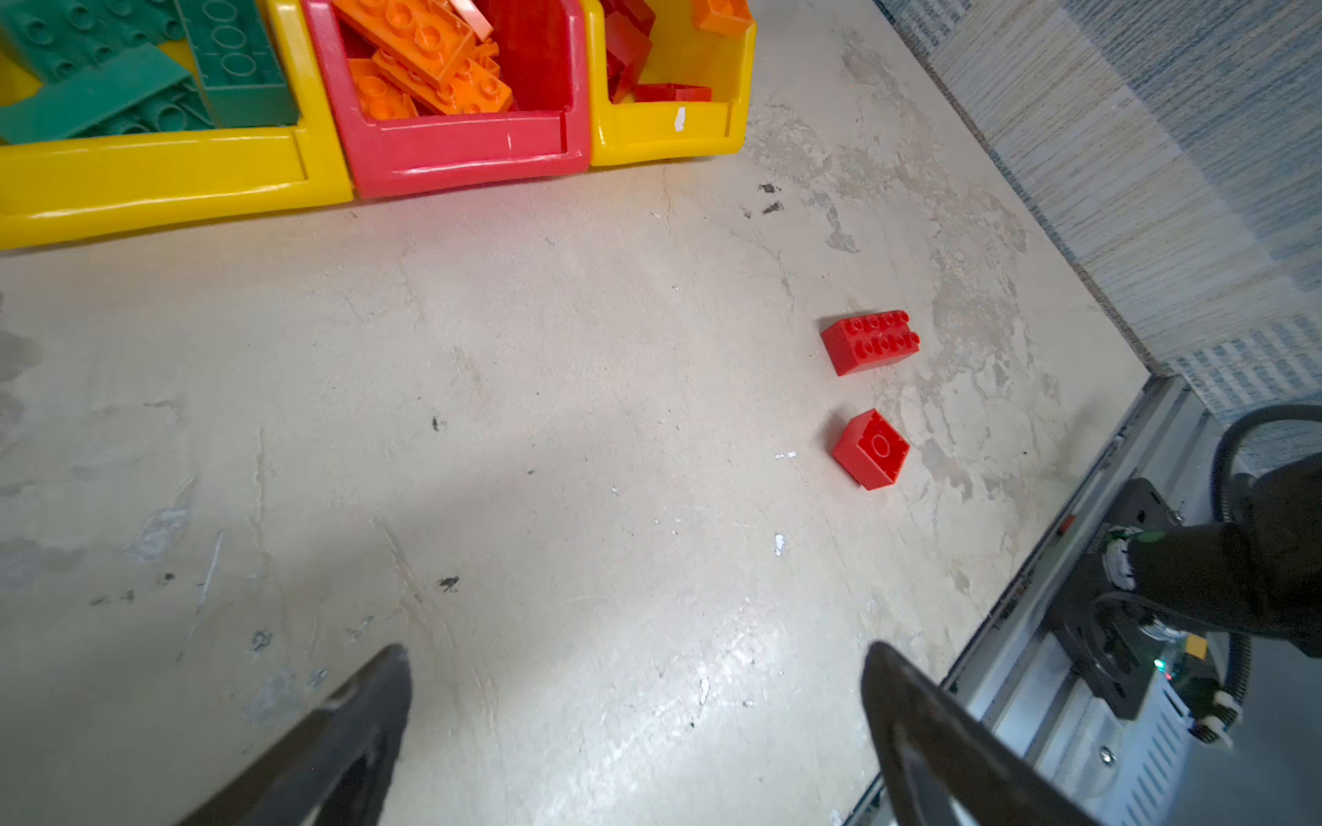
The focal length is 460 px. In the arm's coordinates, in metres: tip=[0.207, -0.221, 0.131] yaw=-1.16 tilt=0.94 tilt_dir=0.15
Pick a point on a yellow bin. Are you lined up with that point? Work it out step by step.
Yellow bin: at (149, 187)
Where the gripper would land if it went straight down: (535, 646)
Error right in the image ~ -0.162 m
Error up in the image ~ 0.146 m
Image right, in the arm's axes = (cos(yaw), sin(yaw)) = (cos(-1.16), sin(-1.16)) = (0.399, -0.917)
Image up, in the arm's axes = (-sin(yaw), cos(yaw)) = (0.917, 0.399)
Move = error right * image right + error up * image up = -0.162 * (0.399, -0.917) + 0.146 * (0.917, 0.399) = (0.069, 0.207) m
New position = tip + move = (0.207, -0.221) + (0.069, 0.207) = (0.276, -0.014) m
Distance to move = sqrt(0.069**2 + 0.207**2) = 0.218 m
Lined up (within 0.02 m)? 0.218 >= 0.02, so no
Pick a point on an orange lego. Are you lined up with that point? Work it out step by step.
Orange lego: at (383, 101)
Where the gripper would land if it went straight down: (535, 646)
Error right in the image ~ -0.104 m
Error up in the image ~ 0.242 m
Image right, in the arm's axes = (cos(yaw), sin(yaw)) = (cos(-1.16), sin(-1.16)) = (0.399, -0.917)
Image up, in the arm's axes = (-sin(yaw), cos(yaw)) = (0.917, 0.399)
Move = error right * image right + error up * image up = -0.104 * (0.399, -0.917) + 0.242 * (0.917, 0.399) = (0.180, 0.192) m
New position = tip + move = (0.207, -0.221) + (0.180, 0.192) = (0.387, -0.029) m
Distance to move = sqrt(0.180**2 + 0.192**2) = 0.263 m
Lined up (within 0.02 m)? 0.263 >= 0.02, so no
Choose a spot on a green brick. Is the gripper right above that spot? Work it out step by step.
Green brick: at (245, 87)
Where the gripper would land if it went straight down: (535, 646)
Error right in the image ~ -0.152 m
Error up in the image ~ 0.211 m
Image right, in the arm's axes = (cos(yaw), sin(yaw)) = (cos(-1.16), sin(-1.16)) = (0.399, -0.917)
Image up, in the arm's axes = (-sin(yaw), cos(yaw)) = (0.917, 0.399)
Move = error right * image right + error up * image up = -0.152 * (0.399, -0.917) + 0.211 * (0.917, 0.399) = (0.133, 0.224) m
New position = tip + move = (0.207, -0.221) + (0.133, 0.224) = (0.340, 0.003) m
Distance to move = sqrt(0.133**2 + 0.224**2) = 0.261 m
Lined up (within 0.02 m)? 0.261 >= 0.02, so no
